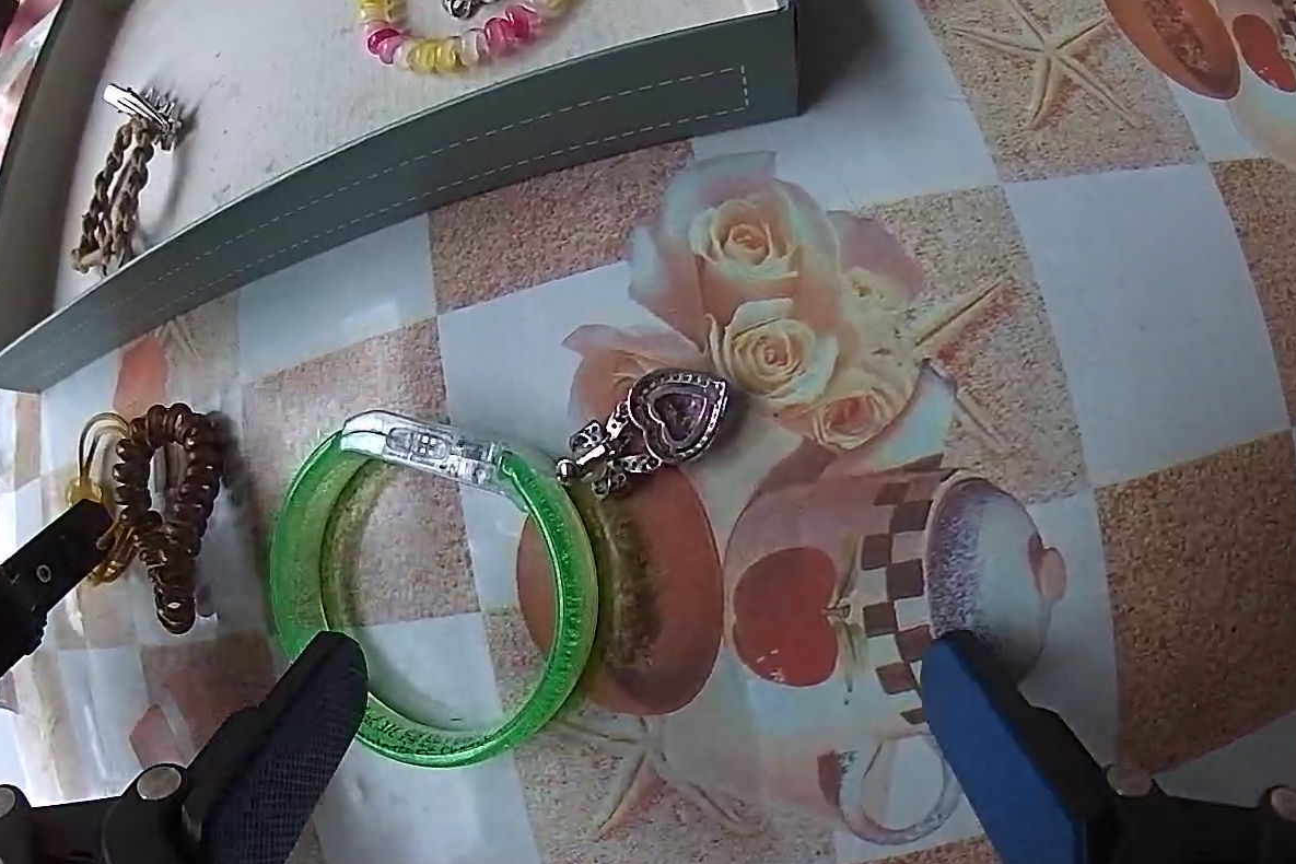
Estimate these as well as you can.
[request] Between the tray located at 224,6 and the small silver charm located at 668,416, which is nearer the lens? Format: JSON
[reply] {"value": "small silver charm"}
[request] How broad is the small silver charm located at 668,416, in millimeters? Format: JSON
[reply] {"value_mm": 16}
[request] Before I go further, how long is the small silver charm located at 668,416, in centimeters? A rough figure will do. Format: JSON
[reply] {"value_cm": 3}
